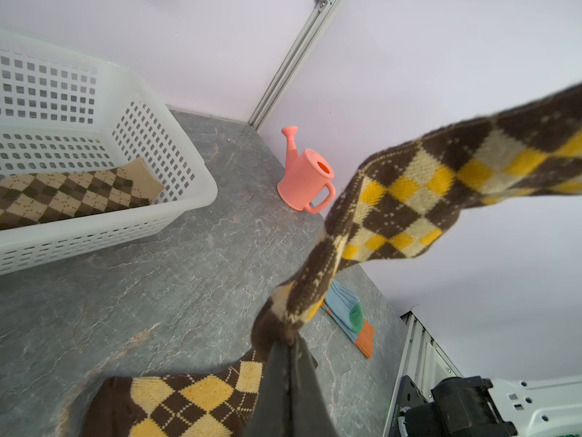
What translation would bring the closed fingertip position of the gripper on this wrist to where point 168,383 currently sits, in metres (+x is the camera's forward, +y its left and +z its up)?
(0.143, 0.118, -0.102)

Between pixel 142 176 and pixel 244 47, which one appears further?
pixel 244 47

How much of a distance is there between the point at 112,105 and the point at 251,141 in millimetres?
388

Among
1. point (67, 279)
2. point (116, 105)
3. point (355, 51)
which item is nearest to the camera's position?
point (67, 279)

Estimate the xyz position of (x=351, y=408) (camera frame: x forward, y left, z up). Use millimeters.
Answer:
(371, -90, -264)

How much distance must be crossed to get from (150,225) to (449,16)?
0.708 m

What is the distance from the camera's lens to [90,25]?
383 millimetres

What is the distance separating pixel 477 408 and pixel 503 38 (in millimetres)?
621

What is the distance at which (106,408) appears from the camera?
19.8 centimetres

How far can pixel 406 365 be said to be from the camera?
52.4 cm

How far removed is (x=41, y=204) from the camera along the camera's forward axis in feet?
0.825

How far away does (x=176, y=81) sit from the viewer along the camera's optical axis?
0.549m

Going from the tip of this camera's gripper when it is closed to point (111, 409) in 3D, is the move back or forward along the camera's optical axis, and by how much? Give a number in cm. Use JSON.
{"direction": "forward", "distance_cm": 10.4}

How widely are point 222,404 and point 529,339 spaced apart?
0.698 m

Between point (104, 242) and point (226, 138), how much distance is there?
1.416 feet

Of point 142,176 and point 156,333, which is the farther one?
point 142,176

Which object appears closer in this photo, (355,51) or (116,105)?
(116,105)

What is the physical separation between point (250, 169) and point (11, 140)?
0.406 m

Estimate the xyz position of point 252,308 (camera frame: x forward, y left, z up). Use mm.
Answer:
(364, 58, -125)

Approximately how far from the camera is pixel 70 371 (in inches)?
8.25

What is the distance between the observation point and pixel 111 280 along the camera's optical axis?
10.68 inches

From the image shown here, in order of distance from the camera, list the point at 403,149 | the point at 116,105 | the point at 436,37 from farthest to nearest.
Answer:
the point at 436,37 > the point at 116,105 > the point at 403,149

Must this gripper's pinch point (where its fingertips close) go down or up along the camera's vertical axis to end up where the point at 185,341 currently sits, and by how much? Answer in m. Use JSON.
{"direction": "down", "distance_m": 0.084}

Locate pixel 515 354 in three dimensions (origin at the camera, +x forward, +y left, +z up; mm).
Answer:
(597, -527, -299)

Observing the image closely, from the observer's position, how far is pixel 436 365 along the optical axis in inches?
23.36

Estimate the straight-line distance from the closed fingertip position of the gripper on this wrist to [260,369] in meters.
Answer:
0.254

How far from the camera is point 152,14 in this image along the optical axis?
431 mm
